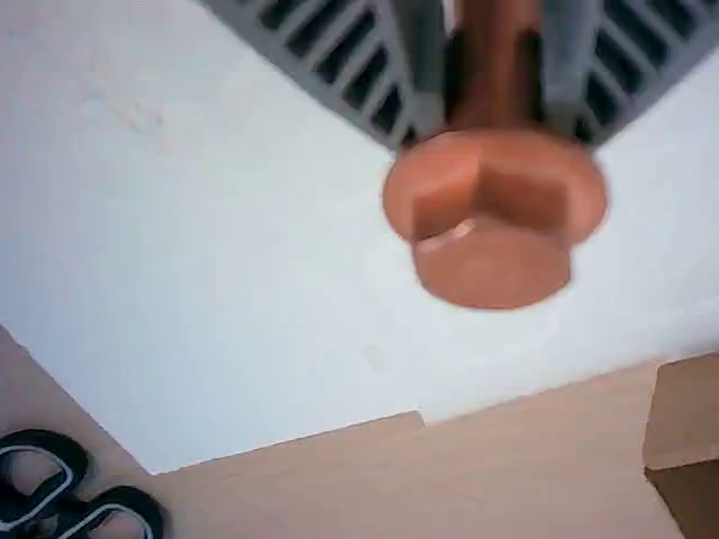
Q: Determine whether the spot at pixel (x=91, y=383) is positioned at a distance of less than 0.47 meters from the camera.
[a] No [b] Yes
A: b
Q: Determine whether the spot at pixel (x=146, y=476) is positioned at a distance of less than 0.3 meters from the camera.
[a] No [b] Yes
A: b
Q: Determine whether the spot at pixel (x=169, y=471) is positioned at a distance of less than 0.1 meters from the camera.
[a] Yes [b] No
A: b
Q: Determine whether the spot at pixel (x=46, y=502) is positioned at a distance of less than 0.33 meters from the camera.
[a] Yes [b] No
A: a
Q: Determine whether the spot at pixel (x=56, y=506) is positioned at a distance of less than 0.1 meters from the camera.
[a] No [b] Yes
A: a
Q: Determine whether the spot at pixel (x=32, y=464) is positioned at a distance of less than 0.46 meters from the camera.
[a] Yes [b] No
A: a
